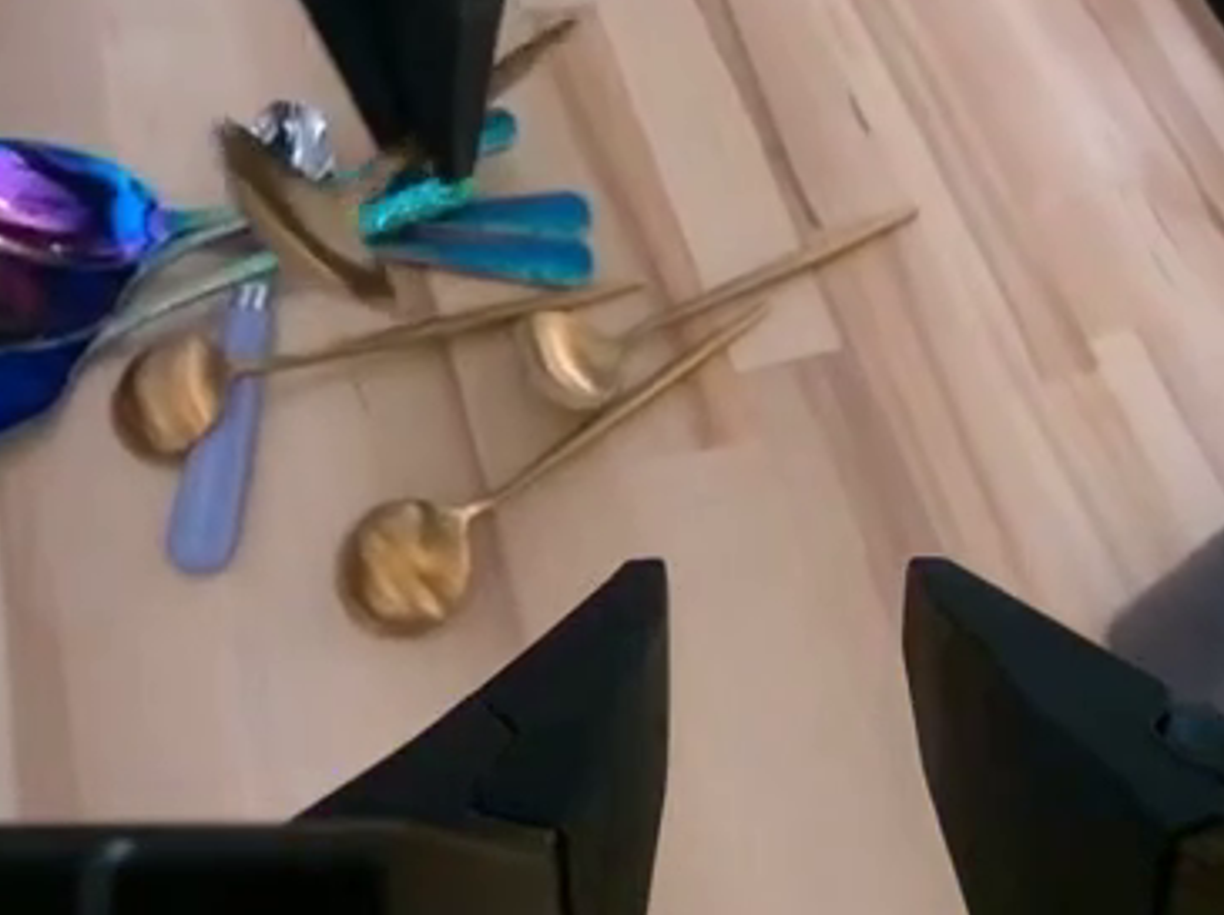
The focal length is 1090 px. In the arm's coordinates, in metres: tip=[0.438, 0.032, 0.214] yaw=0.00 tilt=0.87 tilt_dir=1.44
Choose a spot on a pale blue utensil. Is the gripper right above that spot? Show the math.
Pale blue utensil: pixel (212, 474)
Spot straight below the gripper: (615, 857)
Offset right in the image ~ -0.125 m
Offset up in the image ~ 0.103 m
Image right, in the arm's axes = (cos(yaw), sin(yaw)) = (cos(0.00), sin(0.00)) = (1.000, 0.000)
Image up, in the arm's axes = (-sin(yaw), cos(yaw)) = (0.000, 1.000)
Move = offset right * image right + offset up * image up = -0.125 * (1.000, 0.000) + 0.103 * (0.000, 1.000) = (-0.125, 0.103) m
New position = tip + move = (0.438, 0.032) + (-0.125, 0.103) = (0.313, 0.135) m
Length of the move = sqrt((-0.125)**2 + 0.103**2) = 0.162 m
Lined up (within 0.02 m)? 0.162 >= 0.02, so no
